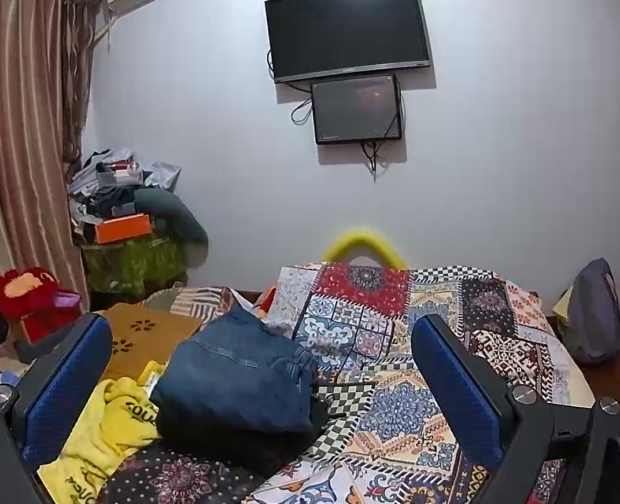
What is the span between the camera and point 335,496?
15.13 inches

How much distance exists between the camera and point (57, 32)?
4.841 feet

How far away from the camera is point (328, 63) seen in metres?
1.446

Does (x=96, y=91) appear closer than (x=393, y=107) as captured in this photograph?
No

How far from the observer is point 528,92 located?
1284 millimetres

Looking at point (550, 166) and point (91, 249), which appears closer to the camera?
point (550, 166)

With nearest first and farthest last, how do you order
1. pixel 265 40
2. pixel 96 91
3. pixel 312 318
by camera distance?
pixel 312 318
pixel 265 40
pixel 96 91

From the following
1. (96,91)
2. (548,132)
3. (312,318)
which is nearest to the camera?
(312,318)

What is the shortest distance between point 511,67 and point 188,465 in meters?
1.784

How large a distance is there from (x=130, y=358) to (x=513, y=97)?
177.0 centimetres

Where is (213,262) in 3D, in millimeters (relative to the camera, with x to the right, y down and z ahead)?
(-552, 67, 2005)

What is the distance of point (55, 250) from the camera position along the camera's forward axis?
1.566 meters

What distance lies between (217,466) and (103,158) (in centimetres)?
196.4

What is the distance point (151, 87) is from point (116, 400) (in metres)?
1.854

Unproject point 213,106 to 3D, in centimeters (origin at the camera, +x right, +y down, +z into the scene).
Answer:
(-50.2, -77.2, 172.7)

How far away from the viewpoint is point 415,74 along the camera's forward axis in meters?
1.416

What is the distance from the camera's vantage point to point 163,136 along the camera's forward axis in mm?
1860

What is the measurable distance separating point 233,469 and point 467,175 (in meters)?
1.475

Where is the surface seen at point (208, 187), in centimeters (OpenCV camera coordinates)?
(-55.3, -35.0, 187.4)

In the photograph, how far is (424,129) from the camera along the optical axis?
1485 mm

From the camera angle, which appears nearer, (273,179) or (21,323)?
(21,323)

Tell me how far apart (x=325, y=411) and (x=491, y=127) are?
1.409 m

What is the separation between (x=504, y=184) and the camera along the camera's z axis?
4.758 ft
